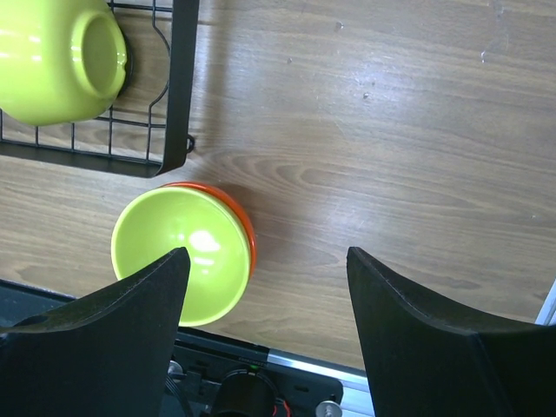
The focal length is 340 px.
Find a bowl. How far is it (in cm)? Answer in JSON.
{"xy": [167, 219], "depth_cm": 29.0}
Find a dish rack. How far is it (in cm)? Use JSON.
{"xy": [180, 77], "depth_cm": 25.5}
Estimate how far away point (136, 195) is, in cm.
33.7
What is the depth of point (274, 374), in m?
0.369
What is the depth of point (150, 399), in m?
0.103
